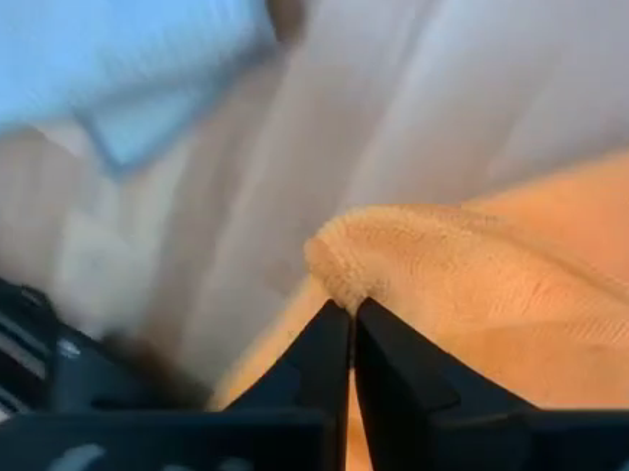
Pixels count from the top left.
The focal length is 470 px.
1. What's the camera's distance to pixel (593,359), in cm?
16.1 centimeters.
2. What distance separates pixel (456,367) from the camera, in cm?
7.1 centimeters.
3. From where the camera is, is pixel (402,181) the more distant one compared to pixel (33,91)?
No.
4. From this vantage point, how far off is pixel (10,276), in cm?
28.6 centimeters.
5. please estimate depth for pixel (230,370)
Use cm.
24.7 centimeters.
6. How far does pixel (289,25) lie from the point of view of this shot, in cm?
18.4 centimeters.
